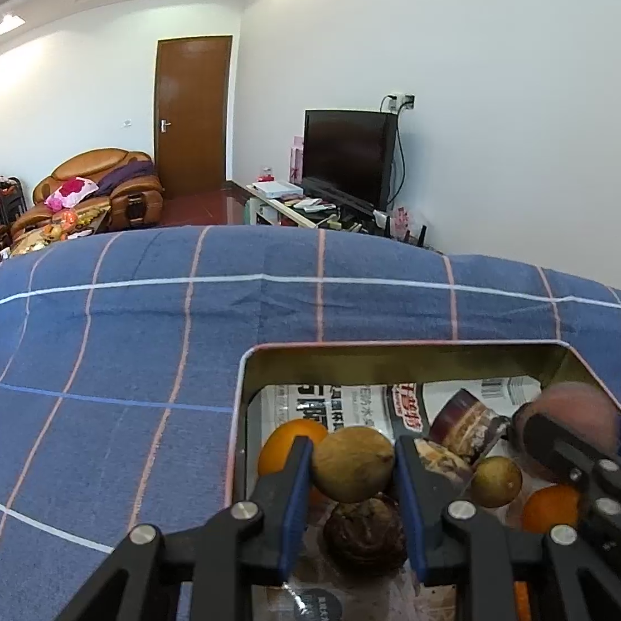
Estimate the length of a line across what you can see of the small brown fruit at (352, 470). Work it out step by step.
True span ≈ 2.5 cm
Endpoints: (352, 427), (352, 503)
Span in the image = 503 − 427 = 76 px
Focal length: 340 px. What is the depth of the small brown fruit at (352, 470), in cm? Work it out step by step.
Distance = focal length × true span ÷ span in the image = 340 × 2.5 ÷ 76 = 11.2 cm
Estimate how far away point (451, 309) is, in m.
0.224
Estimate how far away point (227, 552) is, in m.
0.061
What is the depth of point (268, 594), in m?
0.110
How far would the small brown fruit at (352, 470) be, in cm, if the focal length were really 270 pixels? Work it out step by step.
Distance = focal length × true span ÷ span in the image = 270 × 2.5 ÷ 76 = 8.9 cm
